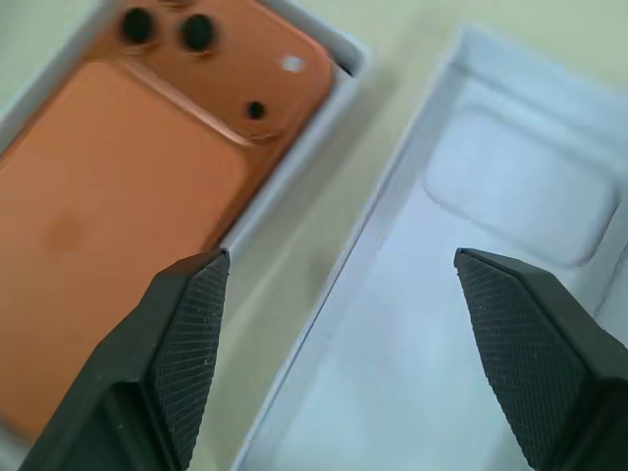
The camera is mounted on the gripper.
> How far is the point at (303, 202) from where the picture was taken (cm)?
16.6
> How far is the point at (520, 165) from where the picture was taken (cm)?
16.6
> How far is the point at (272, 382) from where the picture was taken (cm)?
15.2
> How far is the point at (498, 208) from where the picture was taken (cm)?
16.3
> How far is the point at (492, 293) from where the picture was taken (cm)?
8.6
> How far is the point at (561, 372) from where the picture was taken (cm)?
6.2
